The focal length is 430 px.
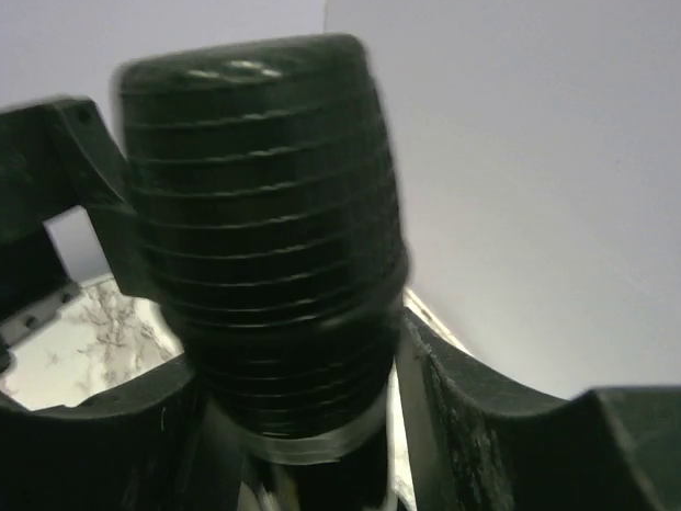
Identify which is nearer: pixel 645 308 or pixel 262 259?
pixel 262 259

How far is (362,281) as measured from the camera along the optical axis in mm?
100

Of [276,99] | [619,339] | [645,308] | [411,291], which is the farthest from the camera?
[411,291]

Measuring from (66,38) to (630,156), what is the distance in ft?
1.664

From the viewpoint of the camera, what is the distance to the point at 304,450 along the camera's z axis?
0.385 ft

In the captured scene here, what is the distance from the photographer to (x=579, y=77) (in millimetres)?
332

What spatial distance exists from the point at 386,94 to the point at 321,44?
18.40 inches

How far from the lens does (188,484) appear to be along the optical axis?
0.064 m

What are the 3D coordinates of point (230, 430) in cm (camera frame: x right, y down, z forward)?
(-2.3, 3.6, 8.8)

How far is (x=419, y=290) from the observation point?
61.5cm

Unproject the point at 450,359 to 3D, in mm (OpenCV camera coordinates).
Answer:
(25, 23, 97)

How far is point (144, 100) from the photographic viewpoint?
0.267ft

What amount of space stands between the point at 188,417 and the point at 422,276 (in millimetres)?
552

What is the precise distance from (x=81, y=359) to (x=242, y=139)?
0.517 metres

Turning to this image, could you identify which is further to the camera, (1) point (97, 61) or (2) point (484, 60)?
(1) point (97, 61)

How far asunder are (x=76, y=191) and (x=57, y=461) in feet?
0.658

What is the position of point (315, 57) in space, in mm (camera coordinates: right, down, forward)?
(-5, -39, 85)

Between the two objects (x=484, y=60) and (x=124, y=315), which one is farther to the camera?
(x=124, y=315)

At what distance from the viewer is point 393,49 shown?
0.487 meters

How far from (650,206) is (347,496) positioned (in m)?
0.323

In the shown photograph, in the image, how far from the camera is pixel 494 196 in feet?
1.466

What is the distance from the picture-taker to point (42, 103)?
19.0 cm

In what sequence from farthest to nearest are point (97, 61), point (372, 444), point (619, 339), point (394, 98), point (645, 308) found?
point (394, 98), point (97, 61), point (619, 339), point (645, 308), point (372, 444)
